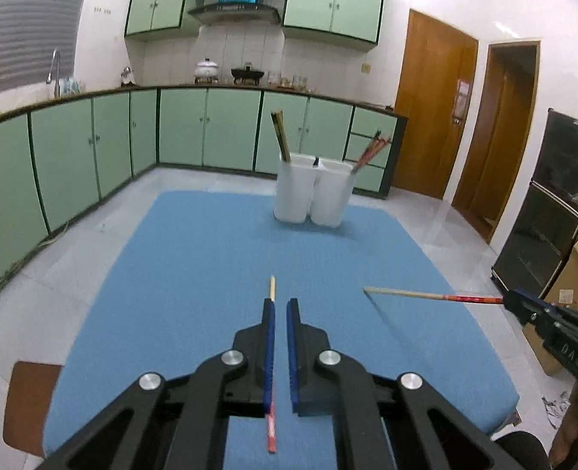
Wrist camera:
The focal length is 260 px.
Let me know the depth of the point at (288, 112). Roughly 1.96 meters
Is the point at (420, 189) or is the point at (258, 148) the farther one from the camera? The point at (420, 189)
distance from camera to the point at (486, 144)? Roughly 2.24 meters
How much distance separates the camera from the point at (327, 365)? Roughly 0.07 meters
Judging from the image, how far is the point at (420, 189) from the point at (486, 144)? Roughly 1.03 meters
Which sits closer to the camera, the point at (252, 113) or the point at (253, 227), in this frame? The point at (253, 227)
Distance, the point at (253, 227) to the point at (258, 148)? Roughly 1.80 meters
